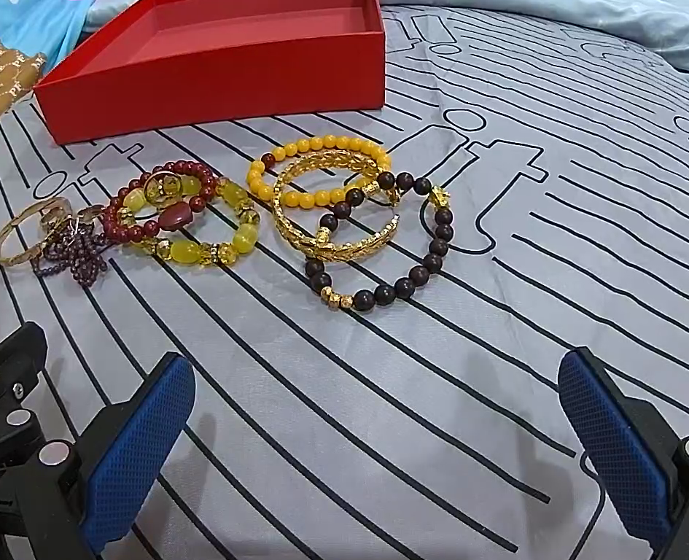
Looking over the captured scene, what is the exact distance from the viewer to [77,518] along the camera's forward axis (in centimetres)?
6.2

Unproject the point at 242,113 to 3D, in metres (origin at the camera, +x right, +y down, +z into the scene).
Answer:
(-0.065, -0.102, 0.263)

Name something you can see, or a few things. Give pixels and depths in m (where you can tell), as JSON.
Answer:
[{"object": "bracelets", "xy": [228, 216]}, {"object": "red box", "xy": [222, 91], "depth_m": 0.250}]

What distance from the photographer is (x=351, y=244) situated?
0.604ft

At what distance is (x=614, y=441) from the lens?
0.264 ft

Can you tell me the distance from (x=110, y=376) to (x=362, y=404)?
0.319 ft

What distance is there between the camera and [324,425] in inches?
5.63

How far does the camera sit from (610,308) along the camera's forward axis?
0.16 metres

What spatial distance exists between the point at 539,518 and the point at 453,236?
0.12 m

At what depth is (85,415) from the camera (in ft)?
0.48

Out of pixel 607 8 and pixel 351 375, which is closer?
pixel 351 375

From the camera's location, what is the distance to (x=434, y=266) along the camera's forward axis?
6.95 inches

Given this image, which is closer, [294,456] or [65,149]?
[294,456]

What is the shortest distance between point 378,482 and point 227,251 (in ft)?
0.37

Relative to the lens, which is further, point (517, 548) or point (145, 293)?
point (145, 293)

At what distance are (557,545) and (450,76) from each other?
0.29 metres

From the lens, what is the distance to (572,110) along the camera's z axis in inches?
10.18

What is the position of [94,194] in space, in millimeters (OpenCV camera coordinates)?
(-146, -46, 231)
